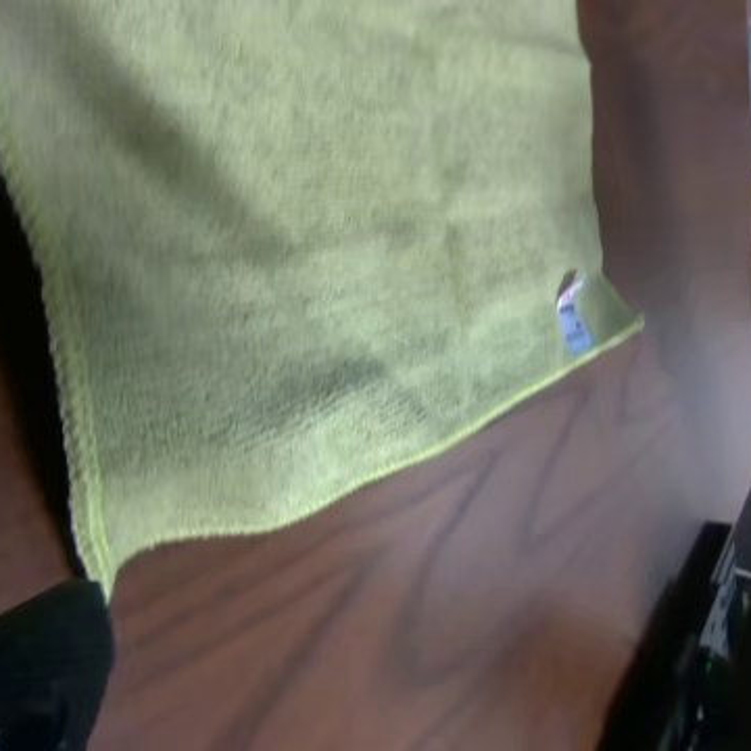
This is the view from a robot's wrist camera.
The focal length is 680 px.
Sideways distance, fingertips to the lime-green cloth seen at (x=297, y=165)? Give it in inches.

Approximately 1.2 inches left.

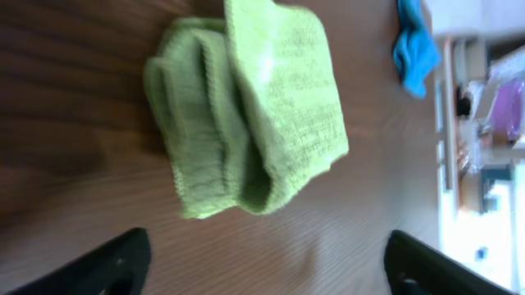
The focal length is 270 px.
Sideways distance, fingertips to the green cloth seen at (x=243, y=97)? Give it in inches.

Approximately 0.4 inches left.

